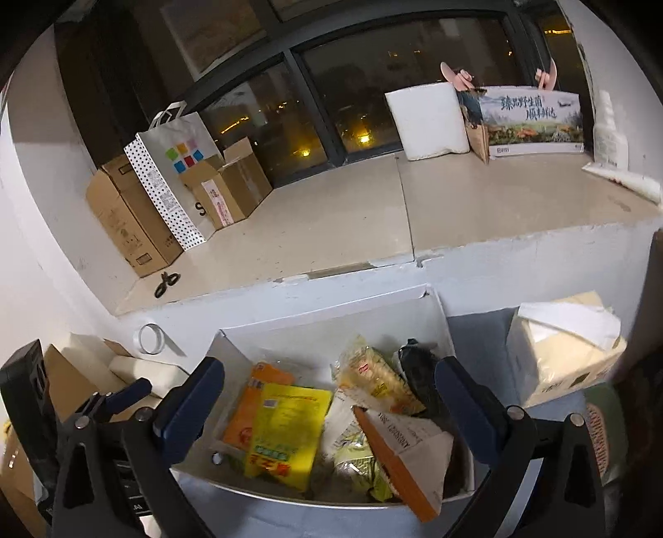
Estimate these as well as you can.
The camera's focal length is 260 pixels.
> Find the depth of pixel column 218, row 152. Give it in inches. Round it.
30 in, roughly.
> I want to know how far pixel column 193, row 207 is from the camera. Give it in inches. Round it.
About 25 in.
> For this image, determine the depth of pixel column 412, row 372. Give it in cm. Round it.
21 cm from the camera.
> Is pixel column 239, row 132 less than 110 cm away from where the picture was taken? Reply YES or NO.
YES
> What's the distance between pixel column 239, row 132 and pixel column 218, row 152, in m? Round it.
I'd say 0.10 m.
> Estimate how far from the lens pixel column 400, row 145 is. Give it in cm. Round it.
64 cm.
